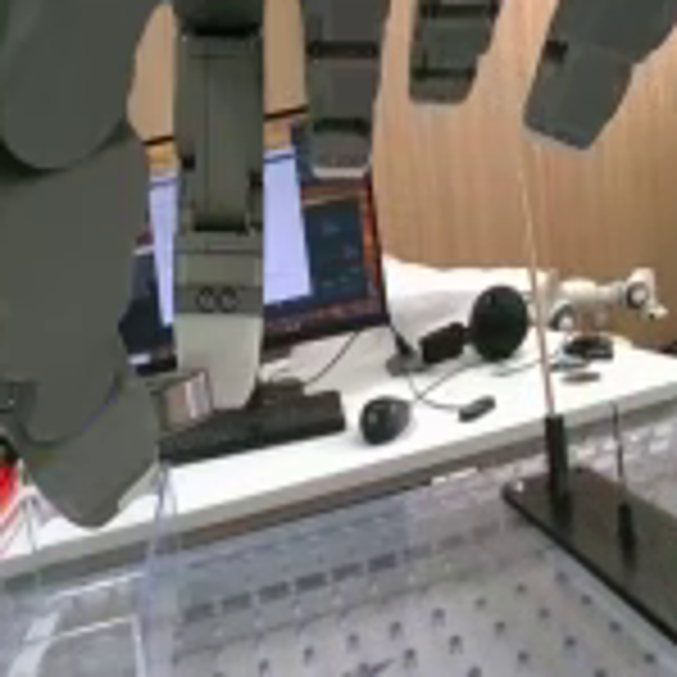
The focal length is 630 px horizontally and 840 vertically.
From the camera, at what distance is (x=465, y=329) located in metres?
1.185

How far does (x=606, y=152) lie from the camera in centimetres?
288.8

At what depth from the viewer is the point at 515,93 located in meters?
2.739

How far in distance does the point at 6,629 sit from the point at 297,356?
1023 mm

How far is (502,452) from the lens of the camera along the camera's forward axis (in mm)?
835

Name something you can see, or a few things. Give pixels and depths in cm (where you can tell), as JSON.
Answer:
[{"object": "small silvery bearing", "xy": [184, 397]}, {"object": "headset", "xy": [492, 324], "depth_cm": 111.8}, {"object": "see-through container", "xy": [152, 674]}]

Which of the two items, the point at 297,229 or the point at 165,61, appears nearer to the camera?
the point at 297,229

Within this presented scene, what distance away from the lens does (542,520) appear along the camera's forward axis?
1.337ft

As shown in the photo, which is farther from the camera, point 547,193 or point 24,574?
point 547,193

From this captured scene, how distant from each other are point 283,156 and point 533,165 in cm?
195.9

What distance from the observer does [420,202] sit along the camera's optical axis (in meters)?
2.646

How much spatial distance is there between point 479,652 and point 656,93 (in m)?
3.122

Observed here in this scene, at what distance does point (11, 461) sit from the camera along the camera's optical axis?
98.2 centimetres

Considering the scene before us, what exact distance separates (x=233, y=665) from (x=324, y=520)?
159mm

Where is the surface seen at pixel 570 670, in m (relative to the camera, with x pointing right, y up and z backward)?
(0.106, -0.115, -0.291)

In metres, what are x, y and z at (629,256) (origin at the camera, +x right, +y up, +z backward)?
(1.353, 0.288, -2.963)

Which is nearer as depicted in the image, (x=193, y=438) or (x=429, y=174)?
(x=193, y=438)

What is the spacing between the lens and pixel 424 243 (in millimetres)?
2658
